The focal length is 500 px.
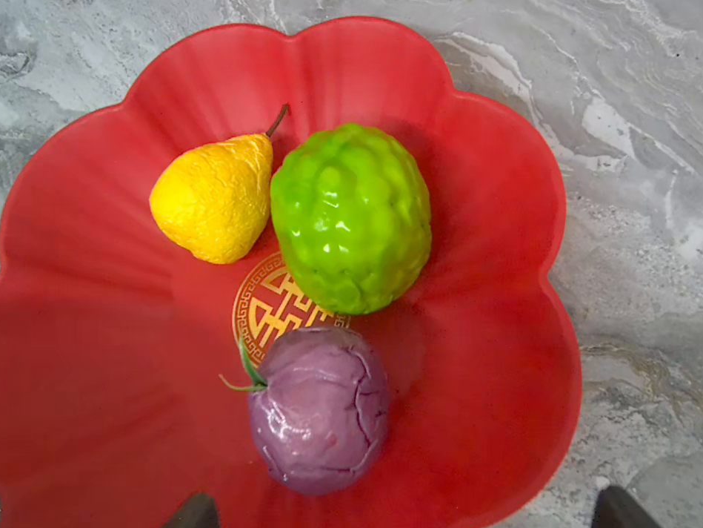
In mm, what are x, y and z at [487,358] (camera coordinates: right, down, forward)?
(55, 36, 200)

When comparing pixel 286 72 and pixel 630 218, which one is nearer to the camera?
pixel 630 218

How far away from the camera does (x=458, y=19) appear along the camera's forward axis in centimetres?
28.8

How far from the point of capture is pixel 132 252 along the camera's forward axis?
264 millimetres

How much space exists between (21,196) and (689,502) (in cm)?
31.1

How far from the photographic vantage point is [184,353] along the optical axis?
0.254 metres

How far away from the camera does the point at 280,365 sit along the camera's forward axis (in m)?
0.185

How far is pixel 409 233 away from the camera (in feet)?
0.621

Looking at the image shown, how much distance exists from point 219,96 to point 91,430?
0.156 meters

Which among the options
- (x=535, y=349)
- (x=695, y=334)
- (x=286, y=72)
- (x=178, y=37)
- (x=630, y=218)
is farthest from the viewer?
(x=178, y=37)

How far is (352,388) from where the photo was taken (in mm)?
179

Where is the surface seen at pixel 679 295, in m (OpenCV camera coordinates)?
(0.149, 0.013, 0.212)

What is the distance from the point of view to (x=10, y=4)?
1.225ft

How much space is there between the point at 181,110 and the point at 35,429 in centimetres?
14.8

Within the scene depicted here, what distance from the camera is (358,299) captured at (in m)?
0.201

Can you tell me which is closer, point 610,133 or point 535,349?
point 535,349

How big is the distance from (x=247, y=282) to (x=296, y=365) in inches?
3.37

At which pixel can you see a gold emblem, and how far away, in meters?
(270, 307), 0.252 meters
